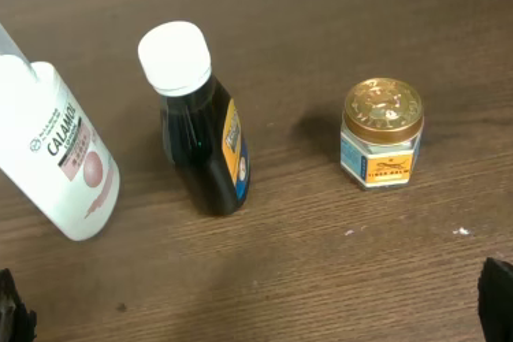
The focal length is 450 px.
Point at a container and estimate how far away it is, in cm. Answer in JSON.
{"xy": [380, 125], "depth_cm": 21.7}
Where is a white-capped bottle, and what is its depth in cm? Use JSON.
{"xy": [40, 141], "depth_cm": 21.3}
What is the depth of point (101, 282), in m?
0.247
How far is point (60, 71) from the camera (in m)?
0.396
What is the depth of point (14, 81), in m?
0.201
